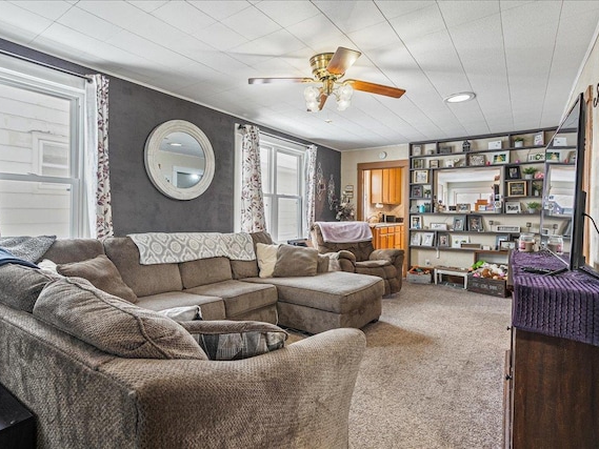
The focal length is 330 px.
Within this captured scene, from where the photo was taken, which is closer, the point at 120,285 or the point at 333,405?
the point at 333,405

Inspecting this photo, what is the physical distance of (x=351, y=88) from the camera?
8.56ft

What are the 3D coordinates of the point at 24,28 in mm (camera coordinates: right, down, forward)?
(-1968, -1402, 2383)

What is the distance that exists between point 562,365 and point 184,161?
363cm

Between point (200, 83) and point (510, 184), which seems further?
point (510, 184)

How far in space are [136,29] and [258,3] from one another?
959mm

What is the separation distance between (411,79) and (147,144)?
8.76 feet

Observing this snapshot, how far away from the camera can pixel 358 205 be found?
6.63 m

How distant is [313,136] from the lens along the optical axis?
5505 millimetres

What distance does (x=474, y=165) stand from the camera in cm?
544

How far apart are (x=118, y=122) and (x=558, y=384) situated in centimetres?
364

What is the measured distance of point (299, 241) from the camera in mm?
5391

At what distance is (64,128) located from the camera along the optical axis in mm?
2955

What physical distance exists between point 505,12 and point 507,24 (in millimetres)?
171

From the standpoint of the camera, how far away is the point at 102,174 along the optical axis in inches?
116

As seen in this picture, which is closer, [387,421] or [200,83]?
[387,421]

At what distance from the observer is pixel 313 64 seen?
2.72 metres

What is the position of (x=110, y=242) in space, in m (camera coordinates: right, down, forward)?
(-1.60, 0.15, 2.81)

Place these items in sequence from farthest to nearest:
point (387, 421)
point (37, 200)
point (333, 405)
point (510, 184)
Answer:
point (510, 184)
point (37, 200)
point (387, 421)
point (333, 405)

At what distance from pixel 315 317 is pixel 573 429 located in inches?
79.4

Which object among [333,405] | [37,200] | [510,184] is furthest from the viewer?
[510,184]

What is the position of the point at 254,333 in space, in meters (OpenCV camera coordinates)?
(-0.14, 0.33, 1.00)

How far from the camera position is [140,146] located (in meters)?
3.35
